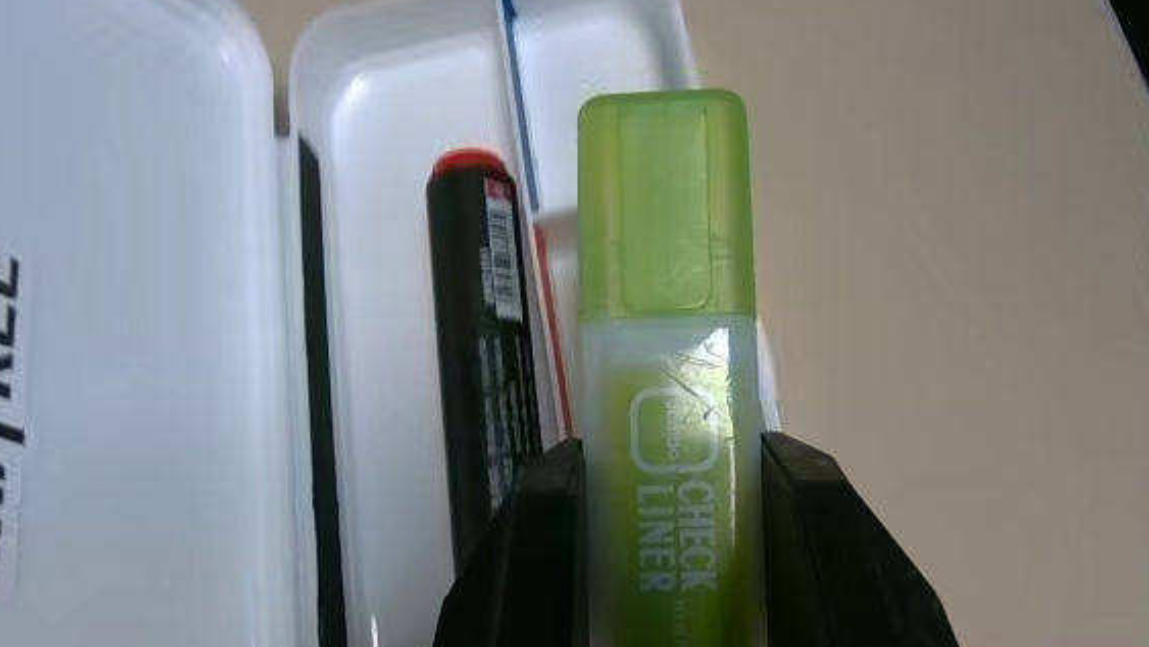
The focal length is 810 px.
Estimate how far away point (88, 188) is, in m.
0.138
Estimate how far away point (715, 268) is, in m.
0.113
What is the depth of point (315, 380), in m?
0.162
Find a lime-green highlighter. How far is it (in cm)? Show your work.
Pixel: (664, 382)
Opposite edges: (585, 441), (760, 435)
Size in the image = √((760 − 585)² + (441 − 435)²) = 175 px
True size ≈ 2.4 cm
Depth = focal length × true size / size in the image = 810 × 2.4 / 175 = 11.1 cm
